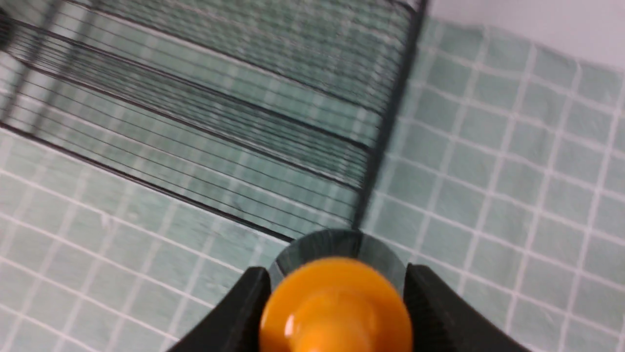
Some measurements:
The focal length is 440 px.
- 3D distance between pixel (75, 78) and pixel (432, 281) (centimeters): 48
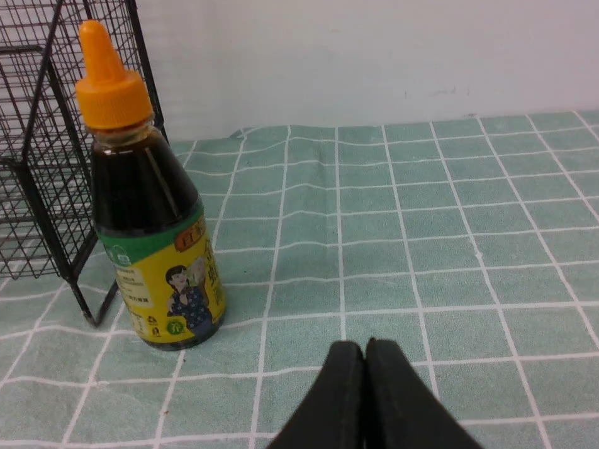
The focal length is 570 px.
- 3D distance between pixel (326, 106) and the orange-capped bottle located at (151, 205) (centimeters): 32
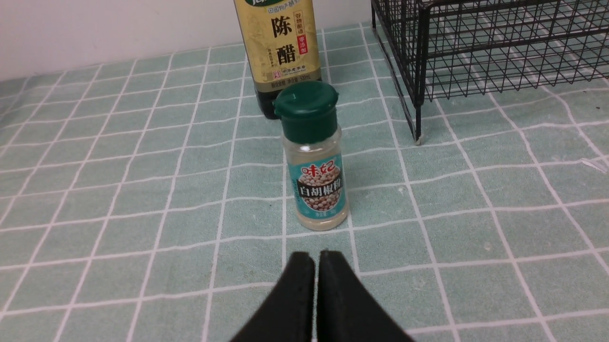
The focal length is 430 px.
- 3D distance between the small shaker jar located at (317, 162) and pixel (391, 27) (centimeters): 25
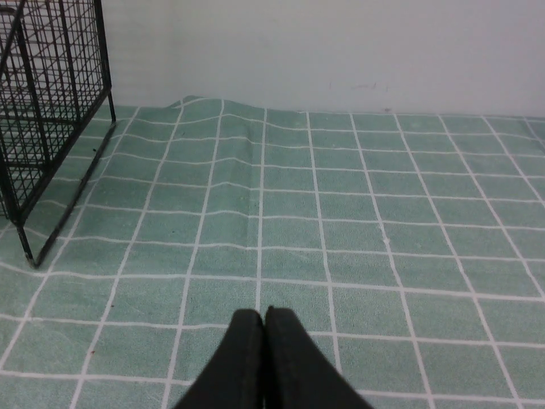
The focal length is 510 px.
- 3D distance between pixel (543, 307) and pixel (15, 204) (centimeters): 34
